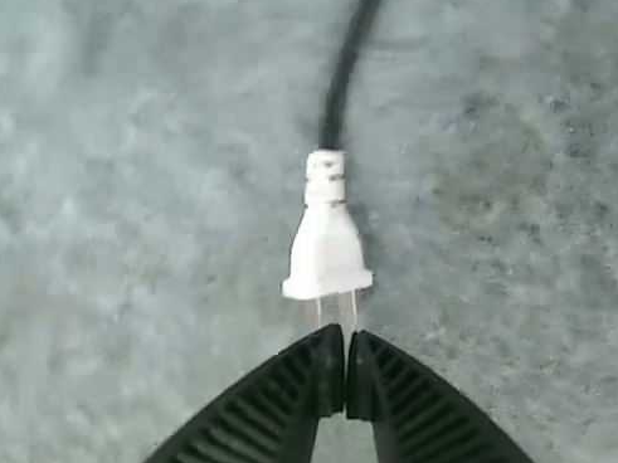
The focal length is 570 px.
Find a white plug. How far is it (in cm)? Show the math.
Position in the image: (326, 261)
Edges: (327, 150), (327, 296)
Size in the image = 296 - 150 = 146 px
Physical size ≈ 4.2 cm
Distance from the camera = focal length * physical size / size in the image = 570 * 4.2 / 146 = 16.4 cm
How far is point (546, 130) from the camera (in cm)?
15.8
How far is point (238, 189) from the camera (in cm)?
16.5
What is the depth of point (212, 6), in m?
0.15
